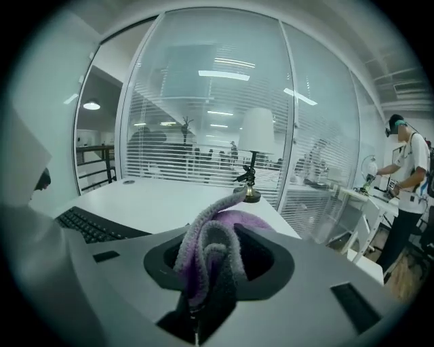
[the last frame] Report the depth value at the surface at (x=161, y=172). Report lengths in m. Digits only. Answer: 0.558
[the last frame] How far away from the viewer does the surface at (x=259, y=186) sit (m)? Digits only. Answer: 0.596
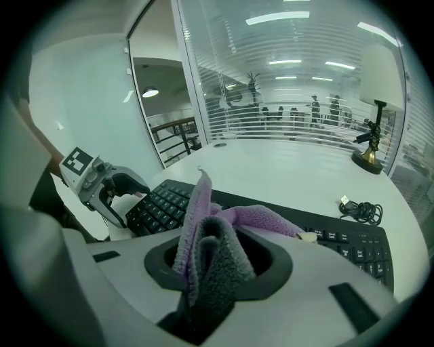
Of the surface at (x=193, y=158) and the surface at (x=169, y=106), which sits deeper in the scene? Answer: surface at (x=169, y=106)
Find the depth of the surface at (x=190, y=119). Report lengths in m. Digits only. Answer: 1.948
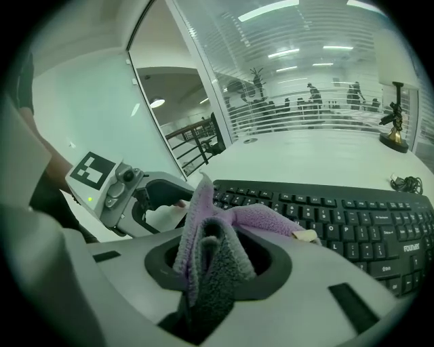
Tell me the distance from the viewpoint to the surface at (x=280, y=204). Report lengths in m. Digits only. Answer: 0.120
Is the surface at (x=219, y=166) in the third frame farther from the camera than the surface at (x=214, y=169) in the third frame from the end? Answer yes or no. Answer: no
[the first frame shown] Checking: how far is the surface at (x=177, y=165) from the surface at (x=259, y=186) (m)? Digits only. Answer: 0.496
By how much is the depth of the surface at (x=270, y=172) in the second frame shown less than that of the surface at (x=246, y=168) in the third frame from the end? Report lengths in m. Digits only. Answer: 0.196
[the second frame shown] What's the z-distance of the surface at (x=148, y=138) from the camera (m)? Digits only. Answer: 1.099
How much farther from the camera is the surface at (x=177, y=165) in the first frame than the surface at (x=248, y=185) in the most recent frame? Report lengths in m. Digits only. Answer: 0.381
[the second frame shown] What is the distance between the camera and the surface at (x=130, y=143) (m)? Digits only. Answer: 0.930
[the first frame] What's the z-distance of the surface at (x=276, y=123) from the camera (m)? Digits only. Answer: 0.512
